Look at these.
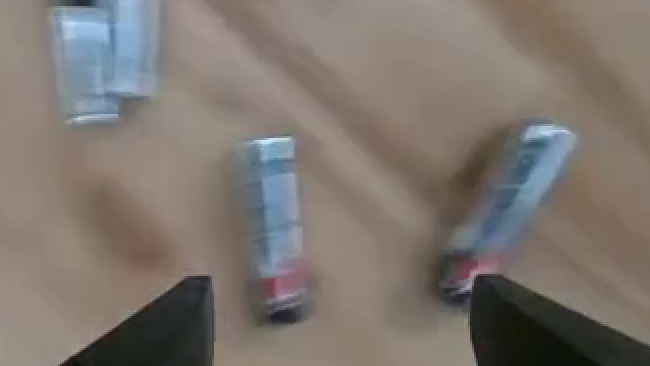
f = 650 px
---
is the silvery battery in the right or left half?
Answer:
right
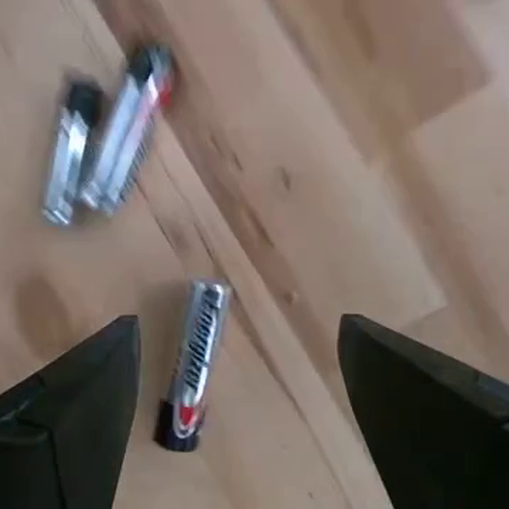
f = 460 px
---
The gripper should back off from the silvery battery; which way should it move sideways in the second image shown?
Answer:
right
